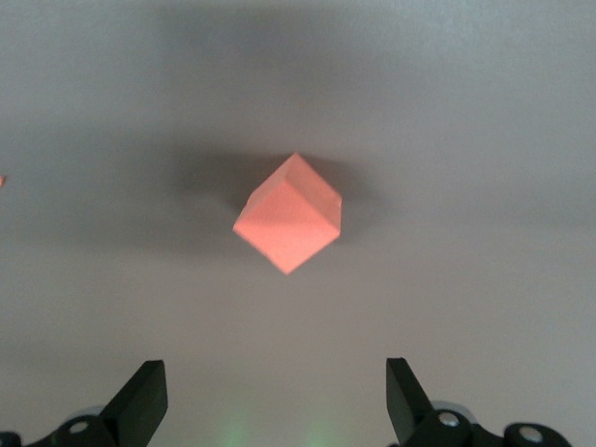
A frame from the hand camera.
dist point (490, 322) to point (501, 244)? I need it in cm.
Close to 9.9 cm.
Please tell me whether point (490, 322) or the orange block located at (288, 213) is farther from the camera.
That's point (490, 322).
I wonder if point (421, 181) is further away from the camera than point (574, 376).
no
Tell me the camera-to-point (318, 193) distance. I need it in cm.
That's 30.0 cm.
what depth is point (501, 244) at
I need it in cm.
I'd estimate 34.0 cm.
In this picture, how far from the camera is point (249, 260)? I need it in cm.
About 38.4 cm from the camera.
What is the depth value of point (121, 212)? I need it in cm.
37.3 cm or so.
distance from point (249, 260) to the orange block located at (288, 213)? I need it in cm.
I'd say 12.3 cm.
